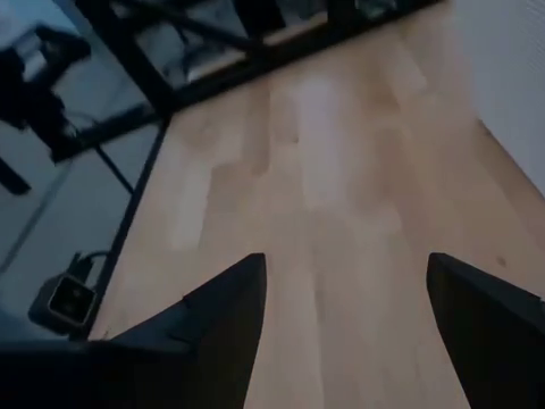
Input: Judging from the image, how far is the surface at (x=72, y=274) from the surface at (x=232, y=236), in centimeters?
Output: Straight line: 18.7 cm.
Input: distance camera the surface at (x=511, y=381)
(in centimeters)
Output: Roughly 6.4 cm.
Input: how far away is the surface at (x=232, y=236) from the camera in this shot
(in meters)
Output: The depth is 0.415 m.
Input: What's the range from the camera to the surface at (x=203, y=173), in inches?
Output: The camera is 21.1 in from the surface at (x=203, y=173).
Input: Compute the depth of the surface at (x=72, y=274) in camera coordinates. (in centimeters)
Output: 43.7 cm.
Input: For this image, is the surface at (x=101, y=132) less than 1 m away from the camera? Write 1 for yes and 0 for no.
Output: 1
